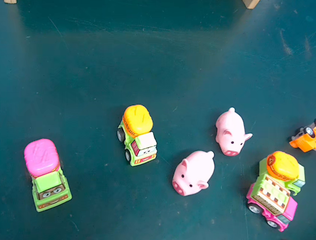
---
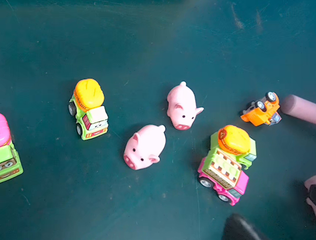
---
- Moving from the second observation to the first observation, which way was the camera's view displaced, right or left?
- left
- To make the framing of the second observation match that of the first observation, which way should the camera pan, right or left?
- left
